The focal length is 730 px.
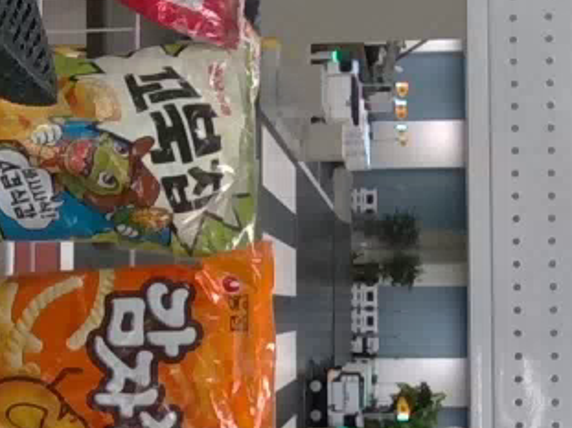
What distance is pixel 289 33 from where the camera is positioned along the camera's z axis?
230.7 centimetres

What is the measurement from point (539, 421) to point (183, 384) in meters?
0.24

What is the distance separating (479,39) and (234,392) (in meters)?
0.30

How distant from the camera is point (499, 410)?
484mm

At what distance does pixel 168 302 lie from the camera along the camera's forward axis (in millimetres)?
468

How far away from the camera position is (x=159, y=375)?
0.46 m

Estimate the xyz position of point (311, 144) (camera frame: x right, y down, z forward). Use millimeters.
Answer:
(278, -722, 7680)

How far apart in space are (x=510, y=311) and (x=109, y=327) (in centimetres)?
26.8

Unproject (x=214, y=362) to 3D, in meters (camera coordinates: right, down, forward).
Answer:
(-0.046, 0.096, 0.464)

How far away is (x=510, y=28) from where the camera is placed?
1.696 ft

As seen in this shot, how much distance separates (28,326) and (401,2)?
184.6 cm

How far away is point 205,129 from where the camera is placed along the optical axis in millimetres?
514

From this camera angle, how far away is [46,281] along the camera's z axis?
0.47 meters

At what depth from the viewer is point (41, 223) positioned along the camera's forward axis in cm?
47.7

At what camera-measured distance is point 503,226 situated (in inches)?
19.62

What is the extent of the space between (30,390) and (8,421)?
24 millimetres

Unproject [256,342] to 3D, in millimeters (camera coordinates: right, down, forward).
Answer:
(-19, 86, 483)

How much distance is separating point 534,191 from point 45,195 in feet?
1.07
